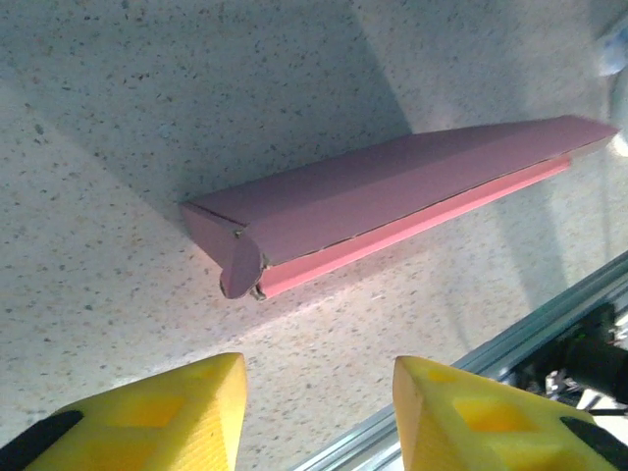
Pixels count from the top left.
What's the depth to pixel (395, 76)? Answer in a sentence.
In camera coordinates, pixel (395, 76) has a depth of 0.306 meters.
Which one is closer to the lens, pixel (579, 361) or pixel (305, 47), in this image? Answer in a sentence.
Out of pixel (579, 361) and pixel (305, 47), closest to the camera is pixel (305, 47).
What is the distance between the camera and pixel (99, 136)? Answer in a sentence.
Pixel (99, 136) is at a depth of 0.219 meters.
